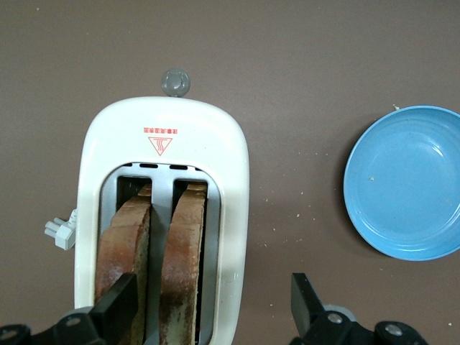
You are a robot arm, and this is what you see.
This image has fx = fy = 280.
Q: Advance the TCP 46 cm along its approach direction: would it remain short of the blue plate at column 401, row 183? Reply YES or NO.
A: NO.
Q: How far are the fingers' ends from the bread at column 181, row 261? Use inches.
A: ~1.2 in.
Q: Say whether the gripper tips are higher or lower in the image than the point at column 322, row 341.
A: Higher.
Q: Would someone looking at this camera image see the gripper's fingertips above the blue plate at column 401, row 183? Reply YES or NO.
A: NO.
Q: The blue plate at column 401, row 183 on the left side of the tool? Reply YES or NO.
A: NO.
